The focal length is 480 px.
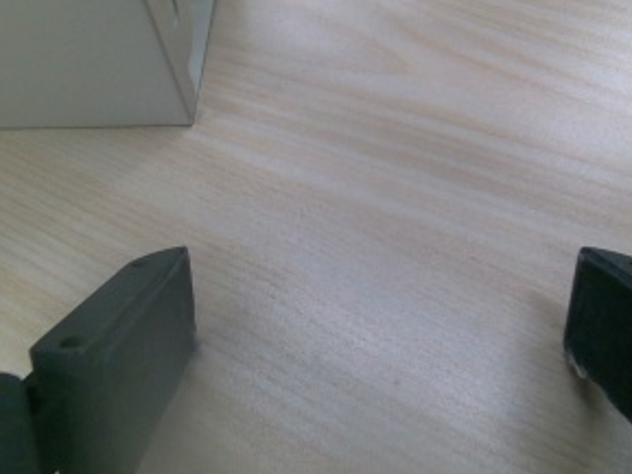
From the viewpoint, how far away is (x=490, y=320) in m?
0.11

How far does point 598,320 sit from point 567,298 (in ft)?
0.11

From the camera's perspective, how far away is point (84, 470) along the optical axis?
2.53 inches

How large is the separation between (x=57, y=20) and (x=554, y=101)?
13.2 centimetres

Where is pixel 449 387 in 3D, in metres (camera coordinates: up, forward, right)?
(-0.032, 0.100, 0.029)

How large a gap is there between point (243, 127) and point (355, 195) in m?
0.04

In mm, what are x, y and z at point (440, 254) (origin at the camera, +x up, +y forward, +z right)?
(-4, 116, 31)

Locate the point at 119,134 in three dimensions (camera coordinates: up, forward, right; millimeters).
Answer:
(30, 140, -56)

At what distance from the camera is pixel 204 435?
98mm

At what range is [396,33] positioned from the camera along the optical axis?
15.6cm

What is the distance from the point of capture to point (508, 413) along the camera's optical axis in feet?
0.32

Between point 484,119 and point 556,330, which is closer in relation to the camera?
point 556,330

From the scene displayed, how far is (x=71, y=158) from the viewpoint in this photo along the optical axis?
0.14m

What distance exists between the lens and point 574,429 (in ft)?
0.31

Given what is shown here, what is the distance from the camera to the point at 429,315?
0.11 meters

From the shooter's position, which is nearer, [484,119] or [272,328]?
[272,328]

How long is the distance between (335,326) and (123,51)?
0.08m

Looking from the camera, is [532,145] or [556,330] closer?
[556,330]

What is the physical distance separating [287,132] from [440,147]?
0.04 m

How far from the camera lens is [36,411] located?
6.2cm

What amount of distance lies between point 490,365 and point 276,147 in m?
0.08
